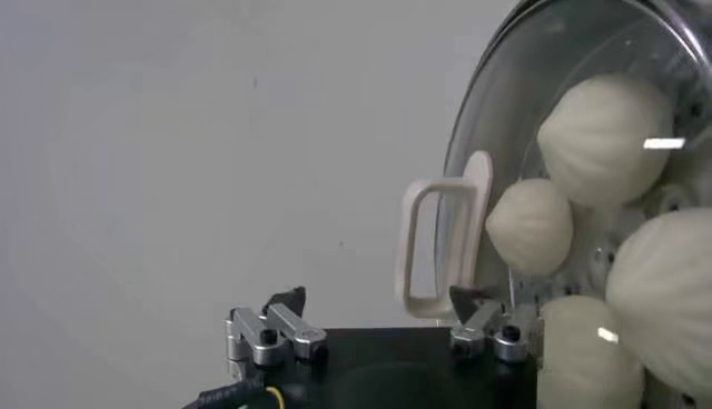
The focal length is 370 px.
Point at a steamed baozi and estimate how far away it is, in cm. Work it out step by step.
Pixel: (612, 112)
Edges: (564, 94), (652, 182)
Apparent size = sqrt((652 - 564)^2 + (182 - 94)^2) = 124 px
Real size ≈ 6.8 cm
Distance = focal length * real size / apparent size = 370 * 6.8 / 124 = 20.3 cm
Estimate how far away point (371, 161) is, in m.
0.536
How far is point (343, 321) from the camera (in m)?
0.571
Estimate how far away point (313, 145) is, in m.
0.531
